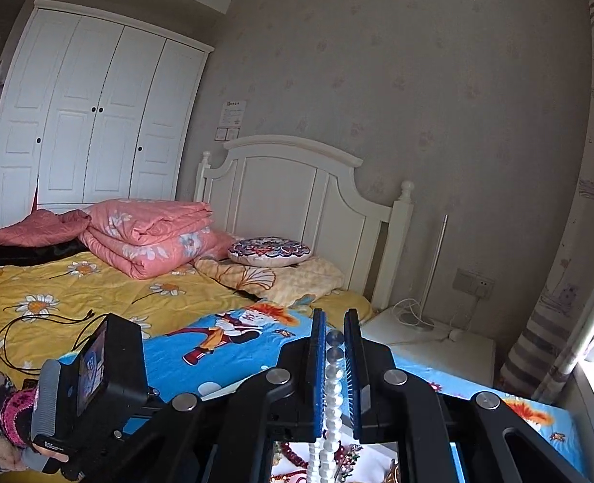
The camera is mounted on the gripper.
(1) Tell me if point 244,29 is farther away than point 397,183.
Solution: yes
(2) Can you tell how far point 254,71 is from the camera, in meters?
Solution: Its depth is about 1.84 metres.
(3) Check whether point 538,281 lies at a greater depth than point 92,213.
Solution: no
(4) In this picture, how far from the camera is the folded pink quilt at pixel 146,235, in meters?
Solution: About 1.15 metres from the camera.
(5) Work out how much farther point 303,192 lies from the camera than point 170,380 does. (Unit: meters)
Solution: Around 1.13 metres, I think.
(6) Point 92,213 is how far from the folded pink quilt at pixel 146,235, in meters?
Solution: 0.43 metres
